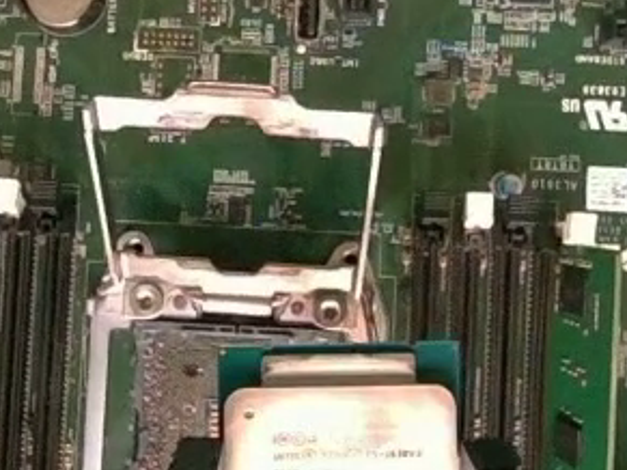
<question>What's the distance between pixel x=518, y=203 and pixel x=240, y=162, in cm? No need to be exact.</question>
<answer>7 centimeters</answer>
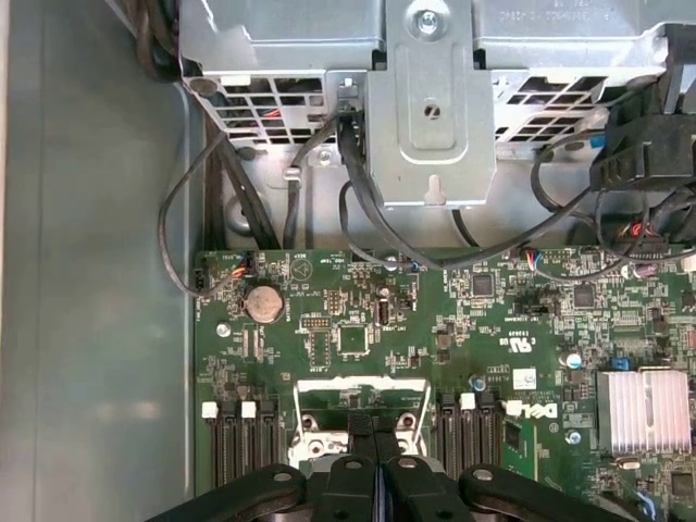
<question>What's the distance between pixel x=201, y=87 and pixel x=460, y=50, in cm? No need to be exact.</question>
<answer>10 centimeters</answer>
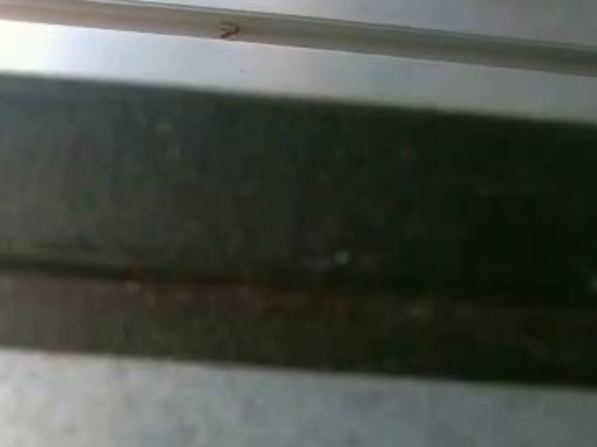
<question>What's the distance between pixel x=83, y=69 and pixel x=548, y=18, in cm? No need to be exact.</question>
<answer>15 centimeters</answer>
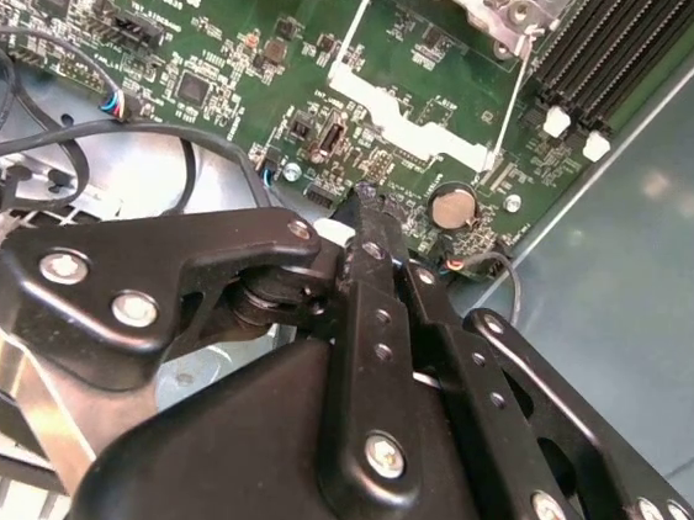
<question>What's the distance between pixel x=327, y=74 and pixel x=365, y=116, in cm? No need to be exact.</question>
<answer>2 centimeters</answer>
